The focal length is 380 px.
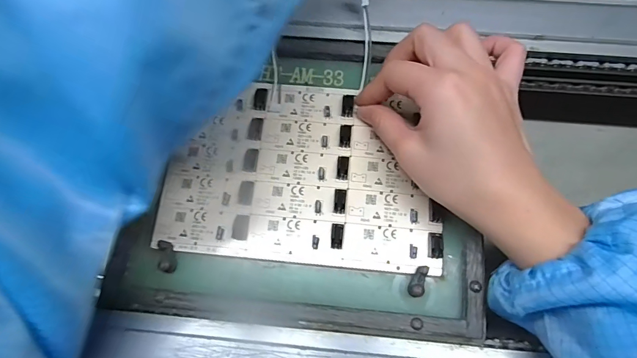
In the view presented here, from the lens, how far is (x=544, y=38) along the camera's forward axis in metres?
0.287

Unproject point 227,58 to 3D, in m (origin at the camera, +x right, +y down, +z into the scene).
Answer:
(-0.039, -0.051, 0.162)

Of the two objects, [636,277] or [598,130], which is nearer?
[636,277]

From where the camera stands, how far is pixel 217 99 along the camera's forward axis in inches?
6.93

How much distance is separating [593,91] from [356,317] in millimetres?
279

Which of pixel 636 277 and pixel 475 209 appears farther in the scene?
pixel 475 209

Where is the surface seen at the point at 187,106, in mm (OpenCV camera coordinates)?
(-58, -32, 169)

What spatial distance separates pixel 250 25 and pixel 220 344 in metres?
0.184

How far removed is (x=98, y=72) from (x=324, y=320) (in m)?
0.179

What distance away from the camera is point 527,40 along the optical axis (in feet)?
0.945

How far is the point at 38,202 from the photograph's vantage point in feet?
0.475

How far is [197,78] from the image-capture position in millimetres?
160

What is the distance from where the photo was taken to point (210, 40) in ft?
0.491

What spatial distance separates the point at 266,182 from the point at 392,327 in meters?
0.126

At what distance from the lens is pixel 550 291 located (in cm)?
18.2

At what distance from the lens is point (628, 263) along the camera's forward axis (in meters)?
0.165

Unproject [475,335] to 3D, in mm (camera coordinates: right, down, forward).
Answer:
(95, 95, 231)

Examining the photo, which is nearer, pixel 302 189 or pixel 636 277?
pixel 636 277

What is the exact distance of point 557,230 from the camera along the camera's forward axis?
0.197 m

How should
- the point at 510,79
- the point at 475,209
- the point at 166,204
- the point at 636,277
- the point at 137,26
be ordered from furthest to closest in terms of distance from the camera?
the point at 166,204 > the point at 510,79 > the point at 475,209 > the point at 636,277 > the point at 137,26

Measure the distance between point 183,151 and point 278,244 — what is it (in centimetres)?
9.9

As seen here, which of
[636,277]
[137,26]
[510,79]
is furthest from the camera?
[510,79]

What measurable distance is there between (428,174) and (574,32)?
0.180 m
